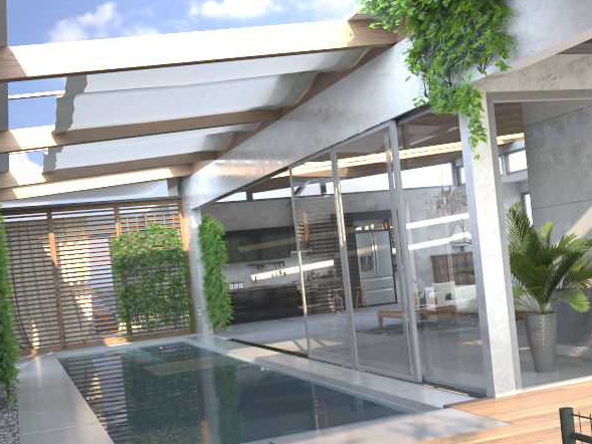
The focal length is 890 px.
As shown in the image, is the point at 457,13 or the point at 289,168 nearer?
the point at 457,13

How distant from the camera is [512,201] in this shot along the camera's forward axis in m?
7.77

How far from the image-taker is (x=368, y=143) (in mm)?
9828

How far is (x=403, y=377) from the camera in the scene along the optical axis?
940 cm

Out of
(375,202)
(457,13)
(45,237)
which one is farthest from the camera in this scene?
(45,237)

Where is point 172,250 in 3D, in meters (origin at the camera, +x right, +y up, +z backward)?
(-2.74, -0.65, -20.21)

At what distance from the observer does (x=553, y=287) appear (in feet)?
25.7

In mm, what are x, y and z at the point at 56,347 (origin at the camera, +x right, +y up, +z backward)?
(-5110, -2697, -19538)

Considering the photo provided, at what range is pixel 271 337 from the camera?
55.7 ft

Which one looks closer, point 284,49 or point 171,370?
point 284,49

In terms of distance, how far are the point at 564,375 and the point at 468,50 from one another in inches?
118

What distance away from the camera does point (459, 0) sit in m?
7.35

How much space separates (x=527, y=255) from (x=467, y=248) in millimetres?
542

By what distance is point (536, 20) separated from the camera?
6.52 meters

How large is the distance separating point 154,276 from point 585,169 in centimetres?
1341

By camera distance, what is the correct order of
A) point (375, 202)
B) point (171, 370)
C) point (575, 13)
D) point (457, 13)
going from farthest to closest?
point (171, 370)
point (375, 202)
point (457, 13)
point (575, 13)

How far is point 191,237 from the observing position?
19897 millimetres

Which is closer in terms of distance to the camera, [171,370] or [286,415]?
[286,415]

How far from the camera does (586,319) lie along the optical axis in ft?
26.0

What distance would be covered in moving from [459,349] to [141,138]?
6.83 meters

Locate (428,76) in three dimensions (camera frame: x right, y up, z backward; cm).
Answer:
(115, 126, -774)

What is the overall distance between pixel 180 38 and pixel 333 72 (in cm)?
285

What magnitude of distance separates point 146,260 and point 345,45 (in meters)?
12.2
